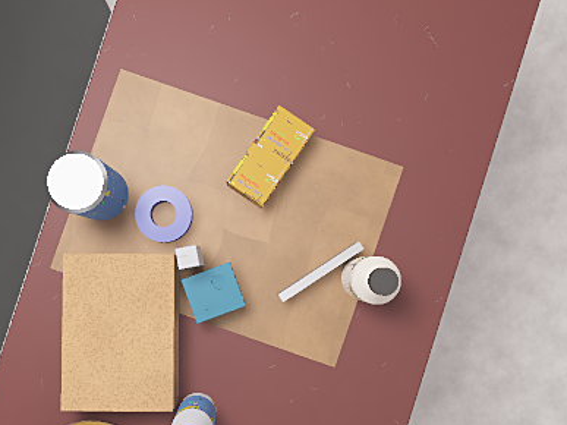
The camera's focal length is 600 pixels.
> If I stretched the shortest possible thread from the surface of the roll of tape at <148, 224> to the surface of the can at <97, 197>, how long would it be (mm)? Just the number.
15
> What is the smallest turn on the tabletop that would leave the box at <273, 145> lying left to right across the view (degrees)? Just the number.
56
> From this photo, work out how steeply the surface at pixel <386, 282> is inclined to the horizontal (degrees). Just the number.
0
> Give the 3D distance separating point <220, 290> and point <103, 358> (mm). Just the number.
155
